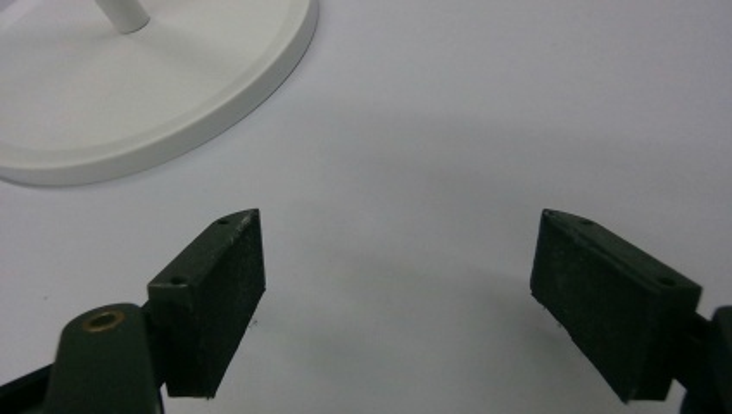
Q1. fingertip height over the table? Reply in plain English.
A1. The drop is 1.6 cm.

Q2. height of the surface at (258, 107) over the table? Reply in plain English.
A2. It's 0.0 cm up.

